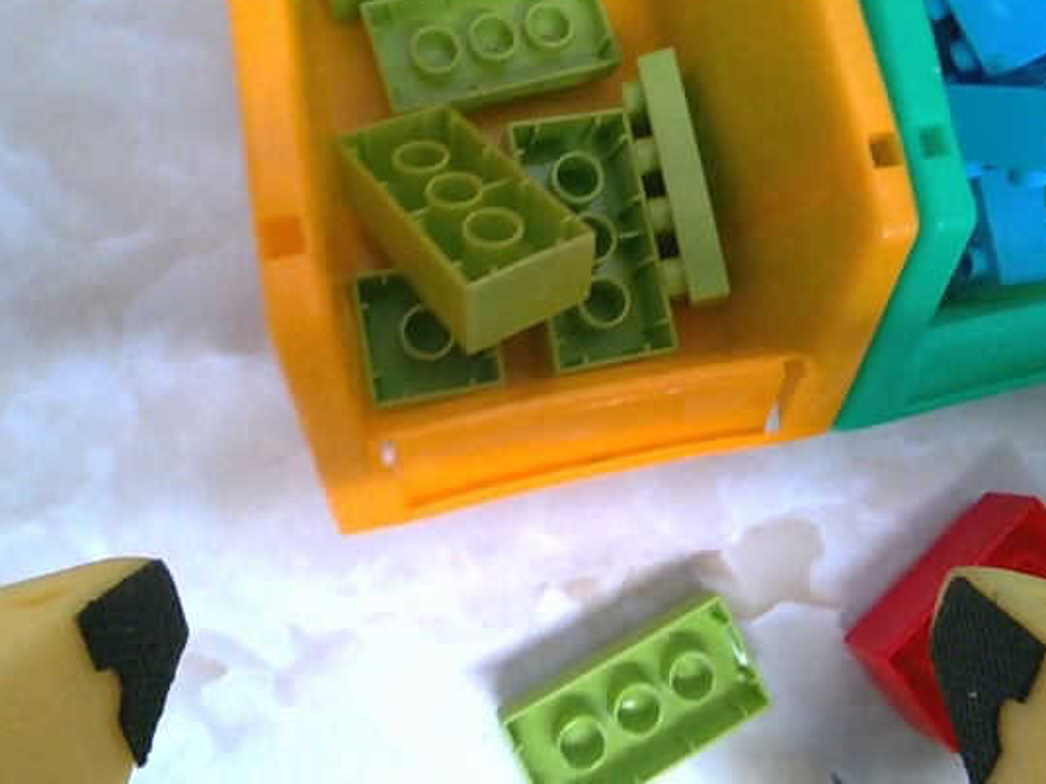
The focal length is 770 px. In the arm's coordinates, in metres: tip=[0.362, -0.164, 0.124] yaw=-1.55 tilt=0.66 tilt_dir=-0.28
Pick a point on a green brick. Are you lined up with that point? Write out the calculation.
Green brick: at (629, 706)
Spot straight below the gripper: (457, 522)
Gap right in the image ≈ 0.044 m
Gap up in the image ≈ -0.046 m
Image right, in the arm's axes = (cos(yaw), sin(yaw)) = (cos(-1.55), sin(-1.55)) = (0.021, -1.000)
Image up, in the arm's axes = (-sin(yaw), cos(yaw)) = (1.000, 0.021)
Move = gap right * image right + gap up * image up = 0.044 * (0.021, -1.000) + (-0.046) * (1.000, 0.021) = (-0.045, -0.045) m
Target = tip + move = (0.362, -0.164) + (-0.045, -0.045) = (0.317, -0.209) m
Length of the move = sqrt((-0.045)^2 + (-0.045)^2) = 0.064 m
Lined up (within 0.02 m)? 0.064 >= 0.02, so no
